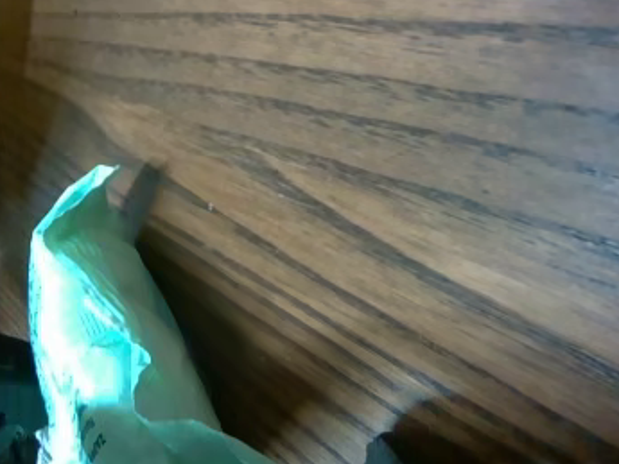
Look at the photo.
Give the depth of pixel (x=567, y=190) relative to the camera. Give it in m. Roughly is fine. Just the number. 0.08
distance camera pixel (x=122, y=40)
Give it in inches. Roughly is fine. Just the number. 5
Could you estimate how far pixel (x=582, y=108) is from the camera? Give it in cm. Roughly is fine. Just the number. 7
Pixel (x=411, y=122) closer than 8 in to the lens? yes
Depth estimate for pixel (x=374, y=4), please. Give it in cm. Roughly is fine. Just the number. 9
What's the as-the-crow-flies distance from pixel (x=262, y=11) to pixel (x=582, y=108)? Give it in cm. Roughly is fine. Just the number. 5
